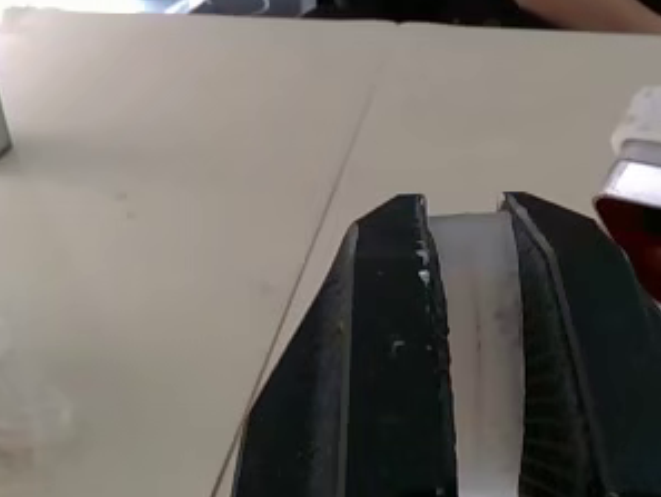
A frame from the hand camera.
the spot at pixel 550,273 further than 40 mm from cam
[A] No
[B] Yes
[B] Yes
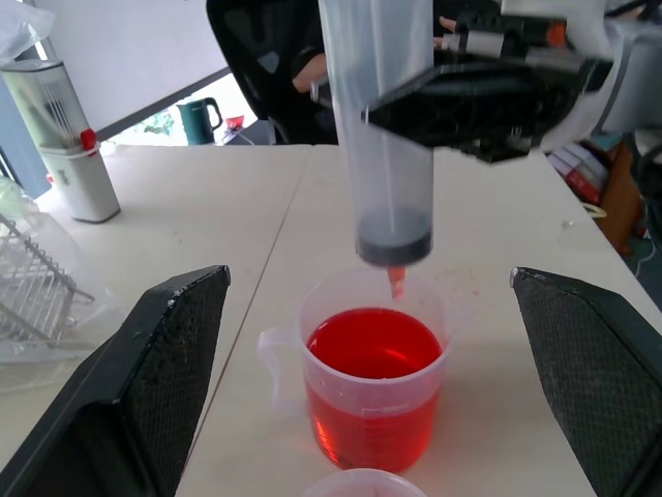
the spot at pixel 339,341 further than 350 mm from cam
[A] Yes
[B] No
[B] No
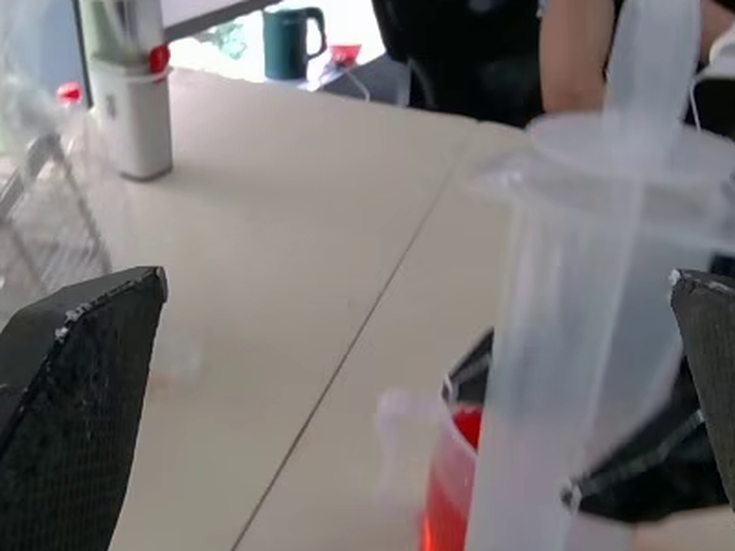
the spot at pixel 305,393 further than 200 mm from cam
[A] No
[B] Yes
[B] Yes
